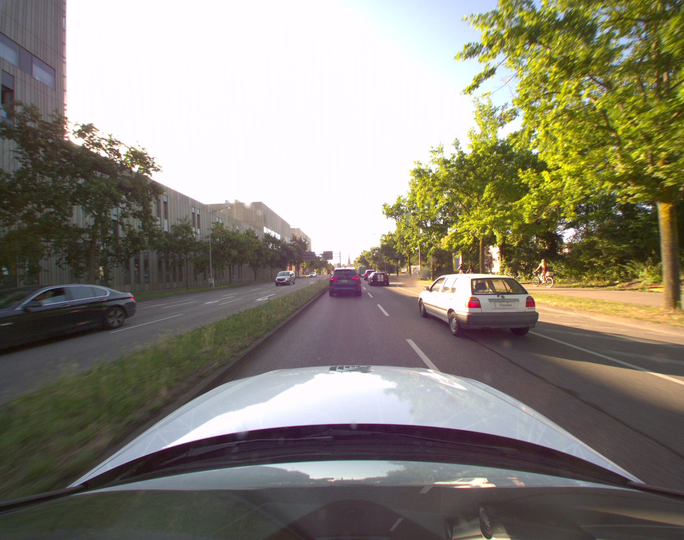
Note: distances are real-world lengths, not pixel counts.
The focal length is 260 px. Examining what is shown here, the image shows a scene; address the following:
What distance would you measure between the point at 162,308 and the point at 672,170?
19364mm

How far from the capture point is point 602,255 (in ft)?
48.5

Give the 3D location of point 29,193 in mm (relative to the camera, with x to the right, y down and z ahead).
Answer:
(-17723, -4110, 14288)

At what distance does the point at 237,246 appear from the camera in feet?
120

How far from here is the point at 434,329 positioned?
6.46 meters

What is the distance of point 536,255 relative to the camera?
20.0 m

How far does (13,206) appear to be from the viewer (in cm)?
1398

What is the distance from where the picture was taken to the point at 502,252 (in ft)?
86.5

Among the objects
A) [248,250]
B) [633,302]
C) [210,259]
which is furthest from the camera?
[248,250]

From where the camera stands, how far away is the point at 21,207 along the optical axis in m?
14.0

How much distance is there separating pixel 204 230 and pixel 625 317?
48522 millimetres

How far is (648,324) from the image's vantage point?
6.28 m

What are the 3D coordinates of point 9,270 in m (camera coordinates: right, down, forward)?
(-18.92, 0.09, 14.37)

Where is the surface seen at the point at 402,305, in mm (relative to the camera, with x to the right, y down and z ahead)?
(2409, 1584, 11003)

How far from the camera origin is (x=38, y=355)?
5236 mm

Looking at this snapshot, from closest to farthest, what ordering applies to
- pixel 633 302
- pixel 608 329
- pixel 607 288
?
pixel 608 329, pixel 633 302, pixel 607 288

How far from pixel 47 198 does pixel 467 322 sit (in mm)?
21382

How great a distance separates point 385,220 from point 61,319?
83.7ft

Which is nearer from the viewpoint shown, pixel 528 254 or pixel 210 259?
pixel 528 254

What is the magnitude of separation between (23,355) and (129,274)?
2852 centimetres

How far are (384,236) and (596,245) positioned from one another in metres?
34.0

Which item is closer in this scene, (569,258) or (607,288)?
(607,288)

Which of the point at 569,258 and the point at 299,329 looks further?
the point at 569,258
